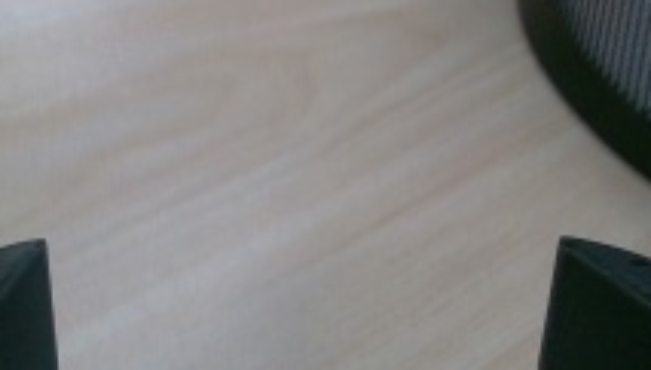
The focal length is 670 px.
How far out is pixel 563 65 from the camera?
0.795ft

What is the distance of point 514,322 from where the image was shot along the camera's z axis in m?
0.181

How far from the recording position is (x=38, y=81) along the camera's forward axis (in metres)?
0.180

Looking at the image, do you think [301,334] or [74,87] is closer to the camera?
[301,334]

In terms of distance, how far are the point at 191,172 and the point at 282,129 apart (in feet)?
0.108

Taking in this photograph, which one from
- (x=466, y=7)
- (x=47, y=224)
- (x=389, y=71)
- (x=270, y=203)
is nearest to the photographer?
(x=47, y=224)

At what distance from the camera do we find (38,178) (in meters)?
0.162

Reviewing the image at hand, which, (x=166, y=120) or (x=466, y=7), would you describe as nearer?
(x=166, y=120)

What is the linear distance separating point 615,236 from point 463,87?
0.220 ft

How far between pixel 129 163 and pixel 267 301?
0.052 meters

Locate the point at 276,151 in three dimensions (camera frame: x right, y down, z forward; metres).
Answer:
(-0.015, -0.009, 0.191)

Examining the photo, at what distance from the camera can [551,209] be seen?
0.211 m

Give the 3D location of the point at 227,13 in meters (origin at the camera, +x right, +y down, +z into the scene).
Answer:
(-0.033, -0.056, 0.220)

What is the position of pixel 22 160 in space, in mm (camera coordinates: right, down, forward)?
(-78, -7, 163)

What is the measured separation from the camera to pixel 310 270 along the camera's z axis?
171 mm

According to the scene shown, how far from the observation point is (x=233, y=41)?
8.38 inches

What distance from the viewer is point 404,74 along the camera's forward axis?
0.228 metres

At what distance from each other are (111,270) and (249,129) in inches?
2.39

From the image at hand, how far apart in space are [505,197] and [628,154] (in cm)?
5.1

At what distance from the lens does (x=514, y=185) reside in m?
0.212

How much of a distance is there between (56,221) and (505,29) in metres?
0.180

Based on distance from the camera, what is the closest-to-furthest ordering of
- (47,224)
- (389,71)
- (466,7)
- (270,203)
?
(47,224)
(270,203)
(389,71)
(466,7)

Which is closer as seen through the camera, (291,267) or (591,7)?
(291,267)
